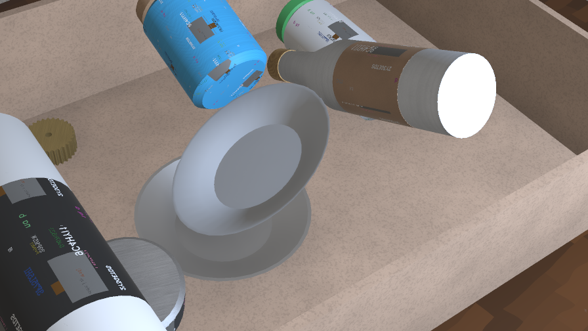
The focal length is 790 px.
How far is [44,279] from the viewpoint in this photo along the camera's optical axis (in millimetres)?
466

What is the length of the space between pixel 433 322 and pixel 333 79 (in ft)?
0.68

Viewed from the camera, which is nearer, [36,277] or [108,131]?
[36,277]

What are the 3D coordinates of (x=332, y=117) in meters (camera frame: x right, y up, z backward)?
(0.038, 0.048, -0.783)

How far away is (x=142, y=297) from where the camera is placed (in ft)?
1.61

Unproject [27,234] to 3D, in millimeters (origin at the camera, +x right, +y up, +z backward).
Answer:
(-165, -43, -487)

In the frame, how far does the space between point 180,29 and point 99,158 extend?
14.9 centimetres

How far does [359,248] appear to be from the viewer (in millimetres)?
668

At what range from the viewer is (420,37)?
2.905ft

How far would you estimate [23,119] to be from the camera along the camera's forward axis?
0.75 m

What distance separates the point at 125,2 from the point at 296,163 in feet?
0.79

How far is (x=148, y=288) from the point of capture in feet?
1.87

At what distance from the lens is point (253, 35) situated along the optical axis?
2.853 feet

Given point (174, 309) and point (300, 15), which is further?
point (300, 15)

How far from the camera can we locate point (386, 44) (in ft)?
2.00

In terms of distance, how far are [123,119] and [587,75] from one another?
17.20 inches

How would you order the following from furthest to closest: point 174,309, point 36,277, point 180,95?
point 180,95 → point 174,309 → point 36,277

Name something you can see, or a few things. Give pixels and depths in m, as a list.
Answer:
- bottle (396, 83): 0.568 m
- gear (55, 138): 0.714 m
- plate (251, 159): 0.674 m
